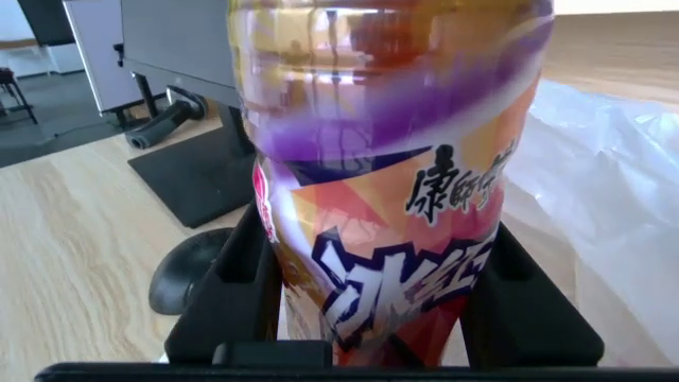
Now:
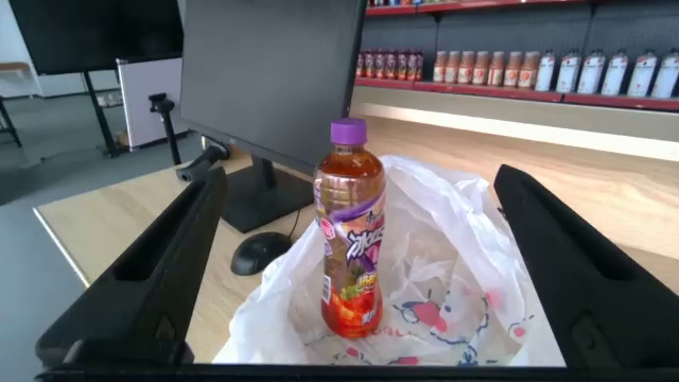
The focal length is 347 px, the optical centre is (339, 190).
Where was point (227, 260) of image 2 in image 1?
[148, 280]
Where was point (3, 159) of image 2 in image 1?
[19, 137]
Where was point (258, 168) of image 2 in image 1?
[228, 122]
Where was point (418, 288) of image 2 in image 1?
hidden
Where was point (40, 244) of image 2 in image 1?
hidden
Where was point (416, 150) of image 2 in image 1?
hidden
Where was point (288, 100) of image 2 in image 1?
out of view
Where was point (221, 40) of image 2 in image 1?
out of view
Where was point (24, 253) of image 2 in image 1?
hidden
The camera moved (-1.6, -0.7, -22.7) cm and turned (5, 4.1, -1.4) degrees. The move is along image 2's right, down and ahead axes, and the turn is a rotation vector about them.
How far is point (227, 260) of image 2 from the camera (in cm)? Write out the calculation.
Same point in image 1: (148, 280)
Lens distortion: small
Corrected for the turn = (148, 280) rotated by (-5, -4.1, 1.4) degrees = (106, 313)
Disparity in x = 106 - 227 = -121 px
Pixels from centre = 106 - 339 = -233 px
Depth = (focal length * move right - pixels from centre * move ahead) / disparity = (347 * (-1.6) - (-233) * (-22.7)) / (-121) = (-555.2 - 5289.1) / (-121) = -5844.3 / (-121) = 48.3 cm
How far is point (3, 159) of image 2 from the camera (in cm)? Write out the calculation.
Same point in image 1: (19, 137)
Lens distortion: small
Corrected for the turn = (19, 137) rotated by (-5, -4.1, 1.4) degrees = (-25, 156)
Disparity in x = -25 - 3 = -28 px
Pixels from centre = -25 - 339 = -364 px
Depth = (focal length * move right - pixels from centre * move ahead) / disparity = (347 * (-1.6) - (-364) * (-22.7)) / (-28) = (-555.2 - 8262.8) / (-28) = -8818 / (-28) = 314.9 cm
